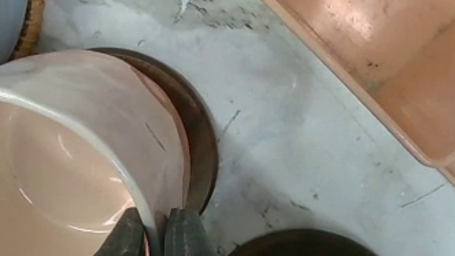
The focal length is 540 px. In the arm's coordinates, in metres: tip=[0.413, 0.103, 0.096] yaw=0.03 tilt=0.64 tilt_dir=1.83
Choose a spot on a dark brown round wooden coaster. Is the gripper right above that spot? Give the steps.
Dark brown round wooden coaster: at (192, 111)
Spot straight below the gripper: (184, 171)
Error right in the picture ≈ 0.000 m
Error up in the picture ≈ 0.017 m
Picture right, in the arm's axes = (cos(yaw), sin(yaw)) = (cos(0.03), sin(0.03)) = (1.000, 0.030)
Picture up, in the arm's axes = (-sin(yaw), cos(yaw)) = (-0.030, 1.000)
Move = error right * picture right + error up * picture up = 0.000 * (1.000, 0.030) + 0.017 * (-0.030, 1.000) = (-0.001, 0.017) m
New position = tip + move = (0.413, 0.103) + (-0.001, 0.017) = (0.412, 0.120) m
Length of the move = sqrt((-0.001)^2 + 0.017^2) = 0.017 m
Lined up (within 0.02 m)? 0.017 < 0.02, so yes
